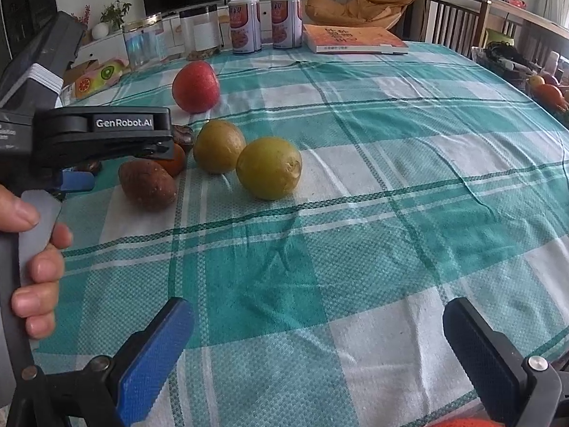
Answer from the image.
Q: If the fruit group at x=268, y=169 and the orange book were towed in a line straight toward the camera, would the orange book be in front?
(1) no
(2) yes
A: (1) no
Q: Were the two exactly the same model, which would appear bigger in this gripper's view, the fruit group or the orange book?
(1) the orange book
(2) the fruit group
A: (2) the fruit group
